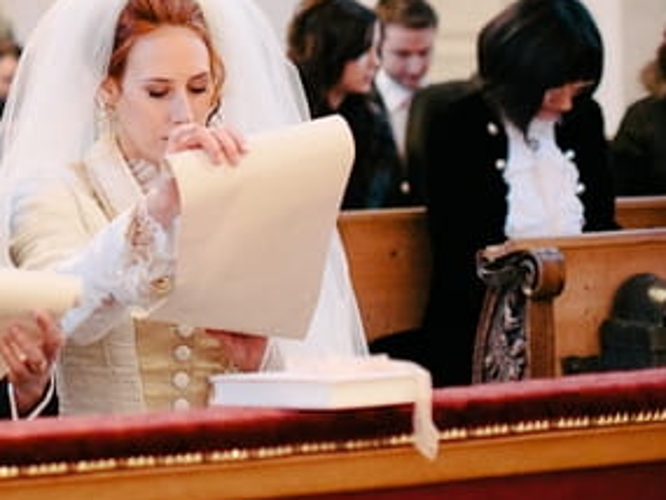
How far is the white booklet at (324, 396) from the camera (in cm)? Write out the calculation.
Opposite edges: (211, 379), (439, 435)
Physical span ≈ 30.3 cm
Span in pixels = √((439 - 211)² + (435 - 379)²) = 235 px
Focal length ≈ 2200 px
Depth = focal length · physical span / span in pixels = 2200 · 30.3 / 235 = 283.7 cm
